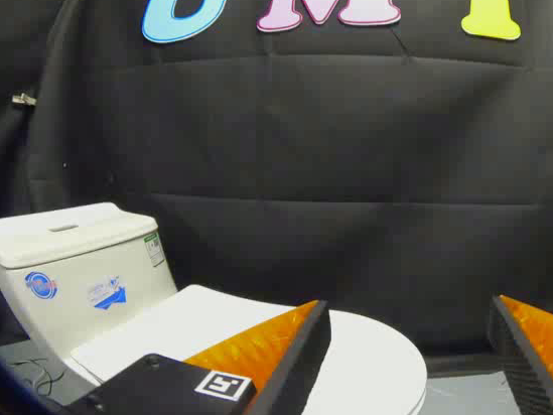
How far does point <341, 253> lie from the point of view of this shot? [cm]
About 84.7 cm
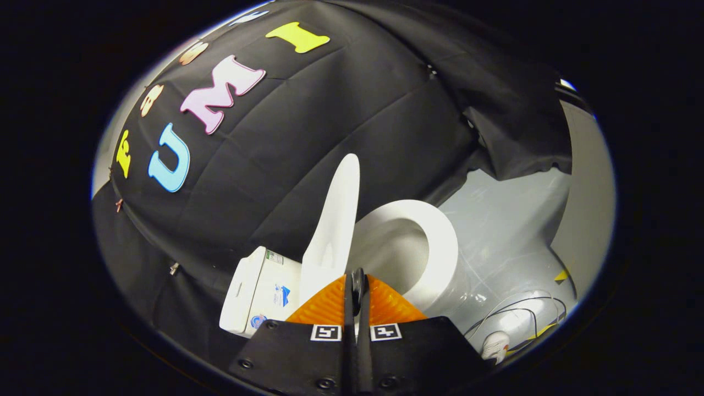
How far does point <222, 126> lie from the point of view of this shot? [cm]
About 53.1 cm
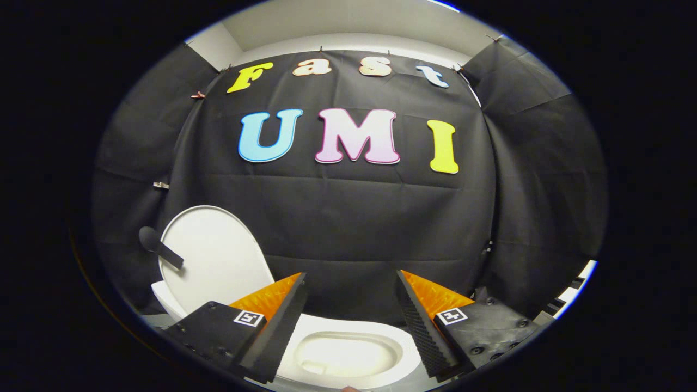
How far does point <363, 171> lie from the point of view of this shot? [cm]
About 75.6 cm
